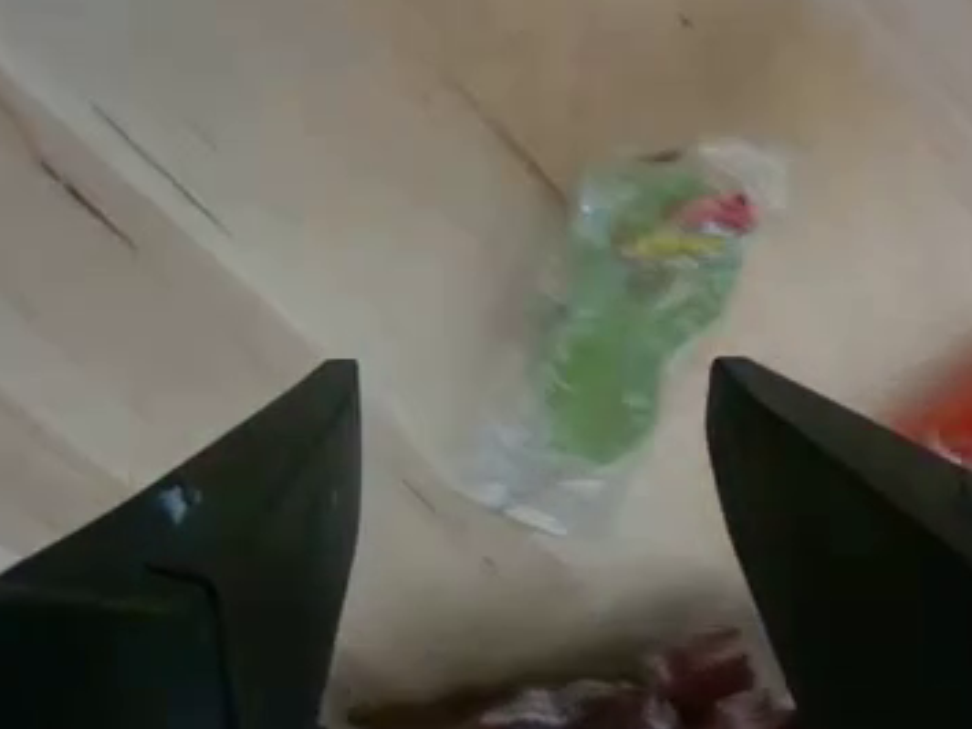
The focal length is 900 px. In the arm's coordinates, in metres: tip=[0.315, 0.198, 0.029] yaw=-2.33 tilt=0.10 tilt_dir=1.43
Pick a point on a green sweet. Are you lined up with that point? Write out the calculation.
Green sweet: pixel (622, 327)
Going straight down, the gripper lands at: (561, 296)
Error right in the picture ≈ 0.010 m
Error up in the picture ≈ -0.003 m
Picture right, in the arm's axes = (cos(yaw), sin(yaw)) = (cos(-2.33), sin(-2.33)) = (-0.688, -0.725)
Picture up, in the arm's axes = (-sin(yaw), cos(yaw)) = (0.725, -0.688)
Move = error right * picture right + error up * picture up = 0.010 * (-0.688, -0.725) + (-0.003) * (0.725, -0.688) = (-0.009, -0.005) m
Goal = tip + move = (0.315, 0.198) + (-0.009, -0.005) = (0.306, 0.193) m
Distance to move = sqrt((-0.009)^2 + (-0.005)^2) = 0.010 m
Lined up (within 0.02 m)? 0.010 < 0.02, so yes
